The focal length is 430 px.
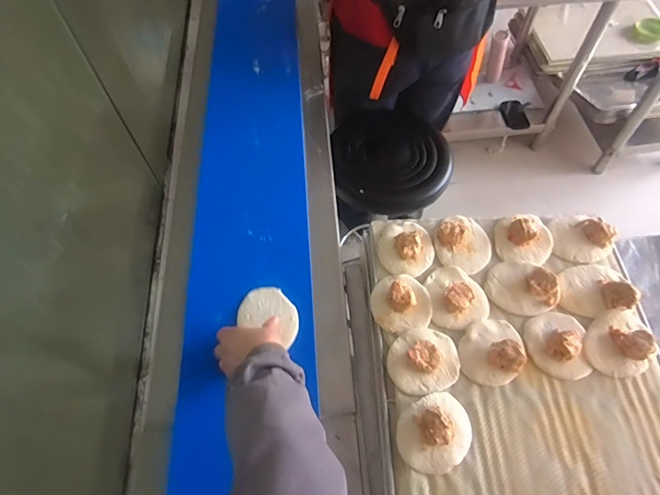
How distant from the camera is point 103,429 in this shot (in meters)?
1.11

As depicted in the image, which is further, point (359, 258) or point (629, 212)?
point (629, 212)

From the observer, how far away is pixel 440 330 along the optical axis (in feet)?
2.10

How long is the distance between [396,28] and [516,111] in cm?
114.6

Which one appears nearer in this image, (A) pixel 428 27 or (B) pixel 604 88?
(A) pixel 428 27

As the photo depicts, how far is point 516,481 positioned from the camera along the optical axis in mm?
542

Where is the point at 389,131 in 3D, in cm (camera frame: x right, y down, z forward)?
(15.1, -29.4, 109.9)

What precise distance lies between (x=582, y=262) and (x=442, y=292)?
244 mm

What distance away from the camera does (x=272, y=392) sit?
437 mm

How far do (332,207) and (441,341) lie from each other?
31.2cm

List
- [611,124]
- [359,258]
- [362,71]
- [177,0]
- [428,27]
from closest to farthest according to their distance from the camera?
[359,258] < [428,27] < [362,71] < [611,124] < [177,0]

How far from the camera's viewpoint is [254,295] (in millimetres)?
693

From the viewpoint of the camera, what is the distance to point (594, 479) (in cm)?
54.0

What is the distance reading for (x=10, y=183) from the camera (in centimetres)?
67.3

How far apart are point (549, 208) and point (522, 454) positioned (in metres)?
1.57

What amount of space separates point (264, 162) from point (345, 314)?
34.1 cm

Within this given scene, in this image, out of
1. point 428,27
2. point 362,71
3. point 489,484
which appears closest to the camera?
point 489,484

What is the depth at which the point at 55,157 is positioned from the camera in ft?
2.63

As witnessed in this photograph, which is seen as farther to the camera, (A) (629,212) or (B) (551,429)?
(A) (629,212)

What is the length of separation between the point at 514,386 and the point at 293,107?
0.66m

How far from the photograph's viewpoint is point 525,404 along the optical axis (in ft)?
1.92

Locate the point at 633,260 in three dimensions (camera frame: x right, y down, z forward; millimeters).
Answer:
(534, 23, 764)

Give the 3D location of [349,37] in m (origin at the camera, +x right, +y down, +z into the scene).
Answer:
(0.045, -0.491, 1.014)
